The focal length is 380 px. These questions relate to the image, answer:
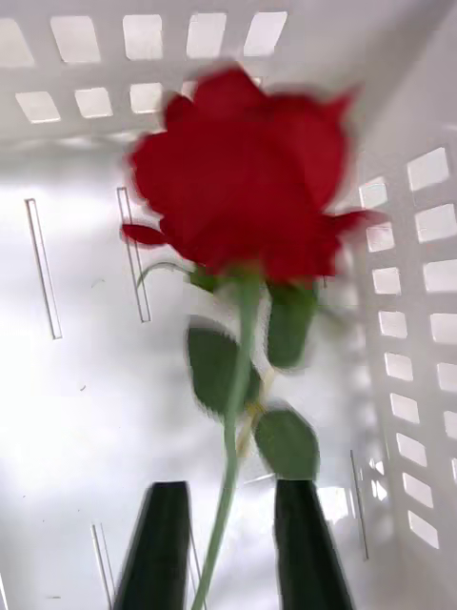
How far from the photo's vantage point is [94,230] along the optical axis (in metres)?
0.198

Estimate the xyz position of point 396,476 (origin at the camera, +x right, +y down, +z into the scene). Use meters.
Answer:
(0.107, 0.105, 0.230)

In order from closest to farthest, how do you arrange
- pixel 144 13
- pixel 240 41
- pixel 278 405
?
pixel 144 13 < pixel 240 41 < pixel 278 405

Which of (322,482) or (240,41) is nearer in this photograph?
(240,41)

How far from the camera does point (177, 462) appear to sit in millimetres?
210

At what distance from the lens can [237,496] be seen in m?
0.217

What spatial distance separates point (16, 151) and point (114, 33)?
0.284 ft

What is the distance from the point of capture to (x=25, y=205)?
19.1cm

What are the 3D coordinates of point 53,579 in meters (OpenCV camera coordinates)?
(-0.090, 0.146, 0.197)

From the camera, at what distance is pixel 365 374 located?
23.1 cm

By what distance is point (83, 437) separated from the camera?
19.9 centimetres

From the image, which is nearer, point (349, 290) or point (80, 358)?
point (80, 358)

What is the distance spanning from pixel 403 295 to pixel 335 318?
4.1 centimetres

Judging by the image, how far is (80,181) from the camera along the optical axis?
0.645 feet

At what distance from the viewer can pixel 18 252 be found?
191mm

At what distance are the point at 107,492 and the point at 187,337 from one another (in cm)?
9.5

